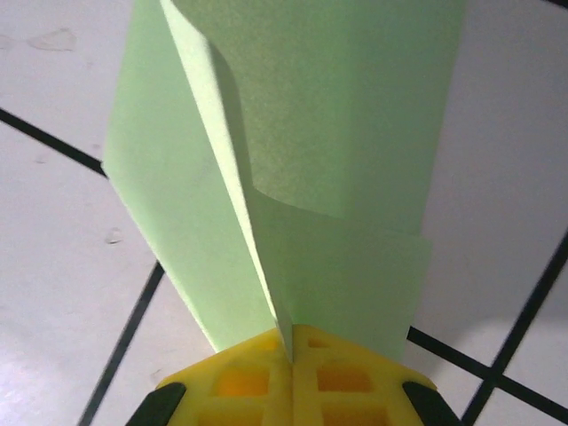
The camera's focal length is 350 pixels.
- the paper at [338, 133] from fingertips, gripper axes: right 13 mm, up 49 mm, forward 31 mm
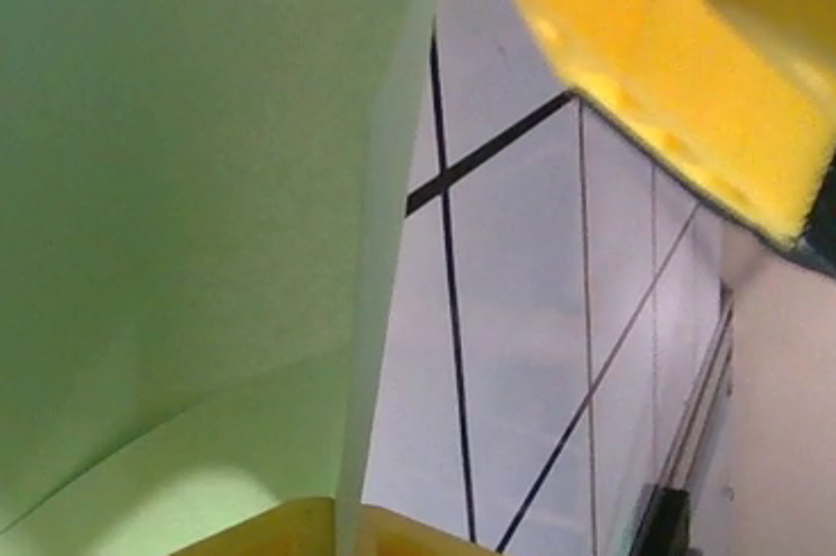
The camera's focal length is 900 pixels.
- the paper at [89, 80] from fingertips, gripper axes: left 26 mm, up 43 mm, forward 26 mm
